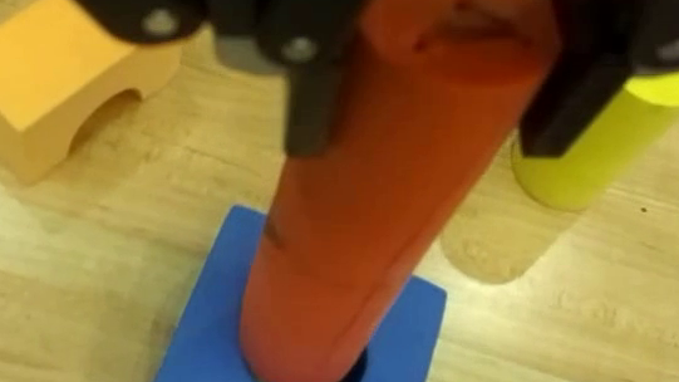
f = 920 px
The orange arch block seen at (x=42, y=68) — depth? 0.356 metres
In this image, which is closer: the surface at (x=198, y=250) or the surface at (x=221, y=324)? the surface at (x=221, y=324)
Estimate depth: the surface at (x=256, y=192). 0.412 metres
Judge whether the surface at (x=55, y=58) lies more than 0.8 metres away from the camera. no
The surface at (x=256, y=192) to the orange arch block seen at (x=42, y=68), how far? 0.110 metres
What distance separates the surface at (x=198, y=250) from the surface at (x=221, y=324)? 0.073 metres
